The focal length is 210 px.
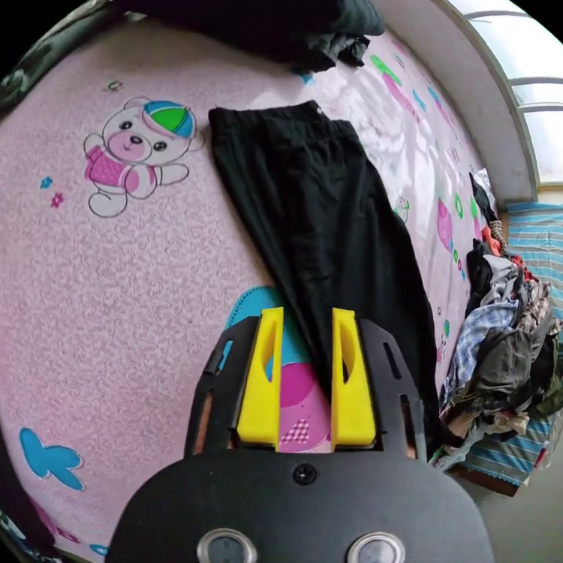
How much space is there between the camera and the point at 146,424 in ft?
0.591

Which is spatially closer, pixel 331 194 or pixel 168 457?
pixel 168 457

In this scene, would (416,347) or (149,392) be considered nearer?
(149,392)

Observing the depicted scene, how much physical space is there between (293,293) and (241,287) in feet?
0.227

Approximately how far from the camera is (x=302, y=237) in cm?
27.3

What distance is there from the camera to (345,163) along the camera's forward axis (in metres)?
0.324

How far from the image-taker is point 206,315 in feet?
0.744

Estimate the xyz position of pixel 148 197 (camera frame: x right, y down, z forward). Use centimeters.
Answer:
(-14.5, -9.6, 19.9)

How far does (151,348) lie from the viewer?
19.5 cm

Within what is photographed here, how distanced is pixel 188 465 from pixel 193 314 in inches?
7.54

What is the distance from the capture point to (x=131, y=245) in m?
0.191

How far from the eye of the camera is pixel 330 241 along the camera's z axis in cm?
30.2

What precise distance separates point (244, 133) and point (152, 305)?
0.235m

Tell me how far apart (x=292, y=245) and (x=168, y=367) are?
20.7 centimetres

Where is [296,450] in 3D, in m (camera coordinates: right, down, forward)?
(0.020, 0.267, 0.268)

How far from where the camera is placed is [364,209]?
0.341 meters

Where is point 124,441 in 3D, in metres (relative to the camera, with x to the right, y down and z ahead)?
(-0.195, 0.179, 0.163)

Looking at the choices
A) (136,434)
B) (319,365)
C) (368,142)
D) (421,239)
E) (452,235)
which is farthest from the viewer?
(452,235)

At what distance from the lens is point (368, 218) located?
13.54 inches

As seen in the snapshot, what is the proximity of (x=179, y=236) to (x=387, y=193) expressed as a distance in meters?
0.398

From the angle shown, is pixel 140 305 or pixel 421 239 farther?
pixel 421 239

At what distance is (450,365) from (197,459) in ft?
2.945

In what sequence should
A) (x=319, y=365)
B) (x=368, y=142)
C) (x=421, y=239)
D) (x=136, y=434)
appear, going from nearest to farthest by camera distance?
(x=136, y=434)
(x=319, y=365)
(x=368, y=142)
(x=421, y=239)
